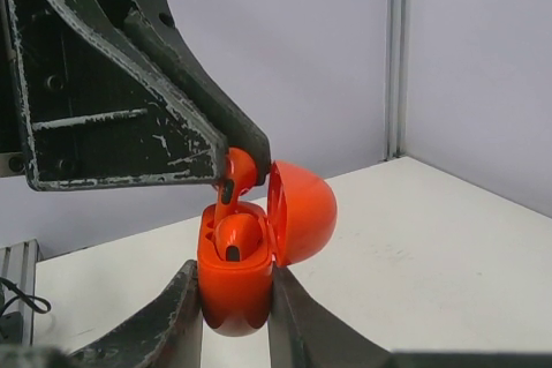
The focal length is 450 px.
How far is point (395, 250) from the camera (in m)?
0.606
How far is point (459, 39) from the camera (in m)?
0.719
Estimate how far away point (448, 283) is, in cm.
53.2
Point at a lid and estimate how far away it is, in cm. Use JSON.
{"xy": [302, 203], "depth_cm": 11.3}
